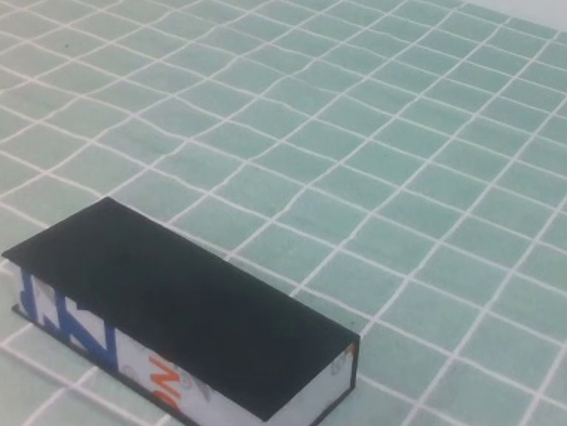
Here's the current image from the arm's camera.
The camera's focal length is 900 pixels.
In reality, the case at (184, 327) is 3 in wide.
The longest side of the case at (184, 327) is approximately 7 in.
